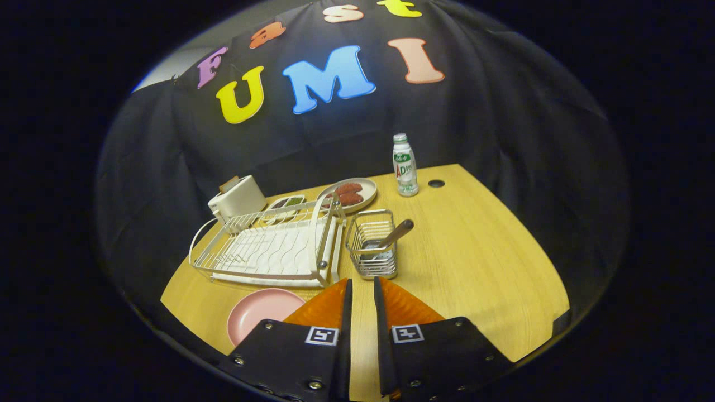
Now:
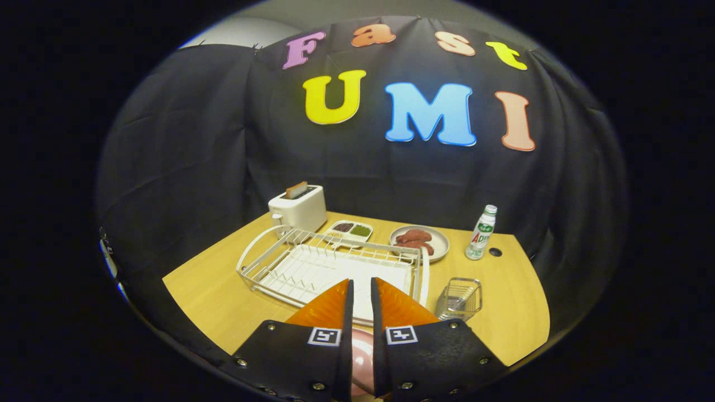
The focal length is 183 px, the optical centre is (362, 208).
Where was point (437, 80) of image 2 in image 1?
[326, 50]
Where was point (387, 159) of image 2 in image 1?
[301, 131]
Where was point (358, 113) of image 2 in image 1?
[265, 101]
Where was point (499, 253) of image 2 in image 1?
[441, 184]
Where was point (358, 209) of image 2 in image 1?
[294, 185]
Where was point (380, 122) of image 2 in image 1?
[286, 102]
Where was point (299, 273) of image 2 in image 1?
[241, 253]
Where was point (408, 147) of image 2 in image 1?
[316, 114]
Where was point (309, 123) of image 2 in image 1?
[229, 126]
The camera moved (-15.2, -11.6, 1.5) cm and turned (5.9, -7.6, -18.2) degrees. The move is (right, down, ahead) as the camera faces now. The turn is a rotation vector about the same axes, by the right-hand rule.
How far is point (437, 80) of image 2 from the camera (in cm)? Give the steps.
Match in image 1: (326, 50)
Lens distortion: too large to triangulate
Depth ≈ 50.1 cm
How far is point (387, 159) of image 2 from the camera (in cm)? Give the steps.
Match in image 1: (301, 131)
Lens distortion: too large to triangulate
Depth ≈ 71.3 cm
